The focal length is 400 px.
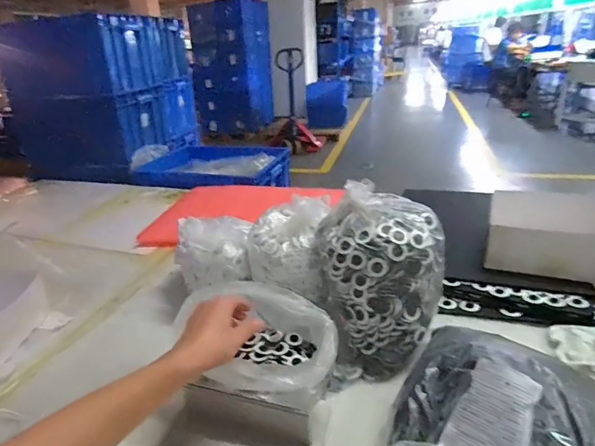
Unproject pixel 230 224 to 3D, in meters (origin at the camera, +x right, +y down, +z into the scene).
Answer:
(-0.140, 0.003, 0.817)

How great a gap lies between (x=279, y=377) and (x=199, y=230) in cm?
31.5

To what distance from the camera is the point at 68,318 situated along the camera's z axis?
73.0 cm

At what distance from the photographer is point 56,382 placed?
0.618 metres

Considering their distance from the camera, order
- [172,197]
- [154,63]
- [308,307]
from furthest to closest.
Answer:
[154,63], [172,197], [308,307]

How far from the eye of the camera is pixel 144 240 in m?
1.024

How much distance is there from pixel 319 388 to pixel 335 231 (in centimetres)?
22.6

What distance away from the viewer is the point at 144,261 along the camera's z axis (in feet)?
3.079

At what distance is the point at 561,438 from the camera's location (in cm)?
42.9

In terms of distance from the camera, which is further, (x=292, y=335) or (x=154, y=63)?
(x=154, y=63)

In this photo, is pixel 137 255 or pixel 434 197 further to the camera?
pixel 434 197

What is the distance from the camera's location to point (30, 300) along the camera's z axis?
2.197ft

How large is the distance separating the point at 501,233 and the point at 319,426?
489 millimetres

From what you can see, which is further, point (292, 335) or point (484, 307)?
point (484, 307)

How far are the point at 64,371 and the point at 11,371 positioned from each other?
0.263 feet

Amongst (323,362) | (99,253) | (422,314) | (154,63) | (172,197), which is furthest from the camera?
(154,63)

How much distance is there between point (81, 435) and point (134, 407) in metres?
0.050

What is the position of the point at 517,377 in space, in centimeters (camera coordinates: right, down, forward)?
(22.6, 16.0, 44.1)

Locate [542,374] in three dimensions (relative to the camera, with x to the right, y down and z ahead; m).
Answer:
(0.270, 0.169, 0.478)

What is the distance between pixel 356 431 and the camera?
0.554 metres

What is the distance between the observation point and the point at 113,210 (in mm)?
1187

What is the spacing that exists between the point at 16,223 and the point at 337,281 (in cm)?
103.9

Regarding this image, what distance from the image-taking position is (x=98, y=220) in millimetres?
1153
